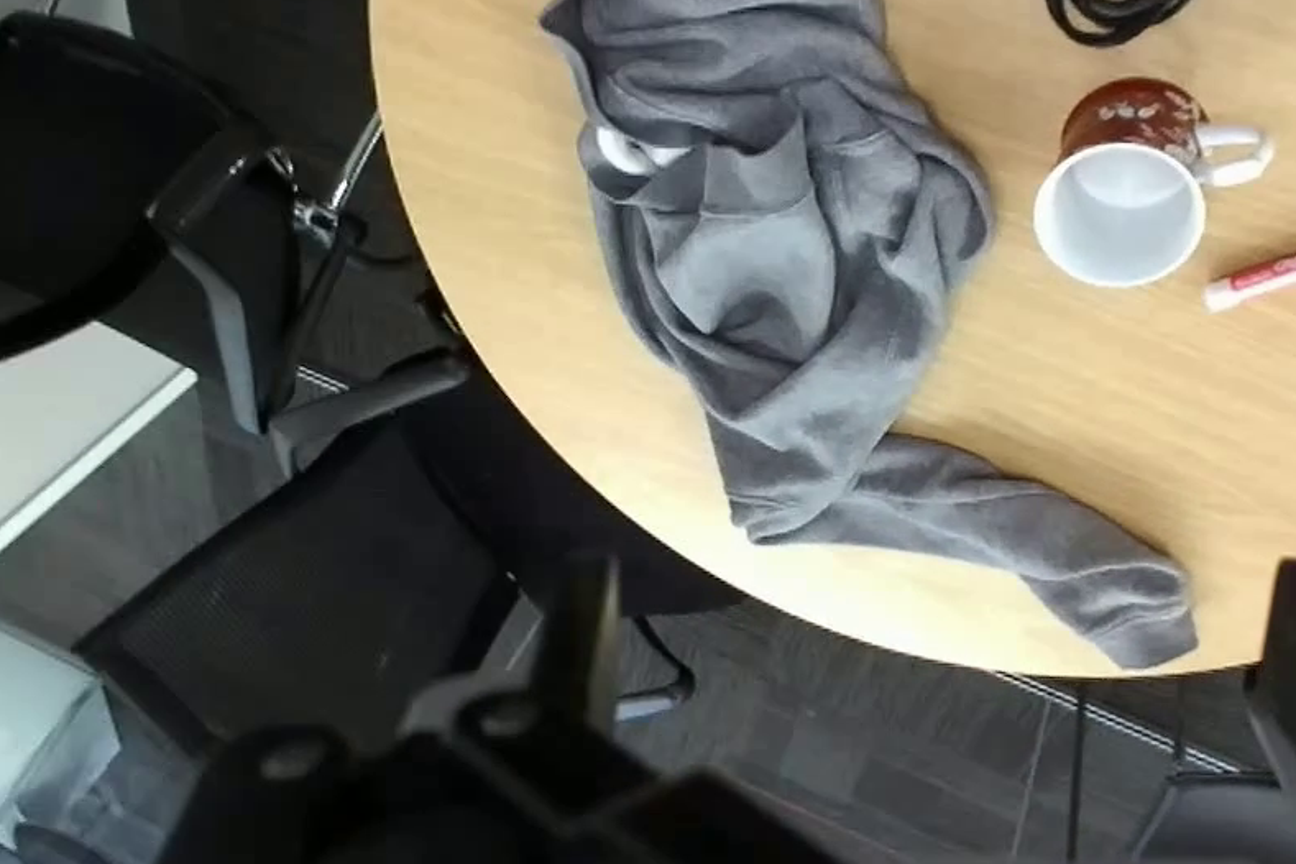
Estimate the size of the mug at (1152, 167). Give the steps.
True size ≈ 12.2 cm
Endpoints: (1089, 283), (1191, 98)
Apparent size = √((1191 - 1089)² + (283 - 98)²) = 211 px
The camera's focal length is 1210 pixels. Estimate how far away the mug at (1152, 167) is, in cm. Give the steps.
Depth = focal length · true size / apparent size = 1210 · 12.2 / 211 = 70.0 cm
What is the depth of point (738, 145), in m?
0.749
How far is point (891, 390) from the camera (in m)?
0.868
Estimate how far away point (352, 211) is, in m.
1.486
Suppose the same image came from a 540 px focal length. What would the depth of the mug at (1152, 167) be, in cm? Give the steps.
Depth = focal length · true size / apparent size = 540 · 12.2 / 211 = 31.2 cm
